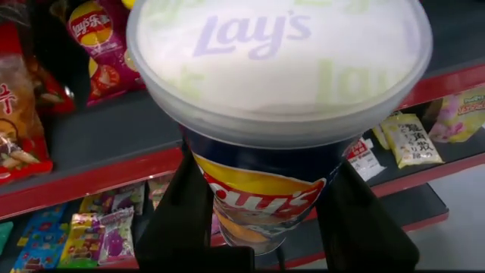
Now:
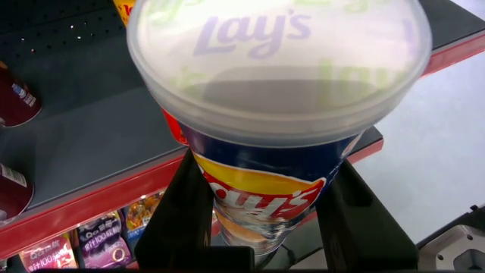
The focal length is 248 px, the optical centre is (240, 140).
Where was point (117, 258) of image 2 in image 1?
hidden
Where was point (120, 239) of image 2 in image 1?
hidden
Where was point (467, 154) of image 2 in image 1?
out of view
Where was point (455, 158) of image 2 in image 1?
out of view
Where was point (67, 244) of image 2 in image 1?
hidden
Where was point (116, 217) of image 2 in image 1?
hidden
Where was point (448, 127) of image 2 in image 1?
out of view
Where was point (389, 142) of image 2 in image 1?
out of view
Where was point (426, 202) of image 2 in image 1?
out of view
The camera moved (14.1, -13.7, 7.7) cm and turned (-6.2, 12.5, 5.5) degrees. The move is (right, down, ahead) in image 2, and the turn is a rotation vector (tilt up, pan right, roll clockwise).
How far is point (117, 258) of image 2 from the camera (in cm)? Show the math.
Match in image 1: hidden, so can't triangulate
Estimated depth ≈ 63.6 cm
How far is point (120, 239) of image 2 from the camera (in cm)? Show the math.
Match in image 1: hidden, so can't triangulate
Estimated depth ≈ 65.7 cm
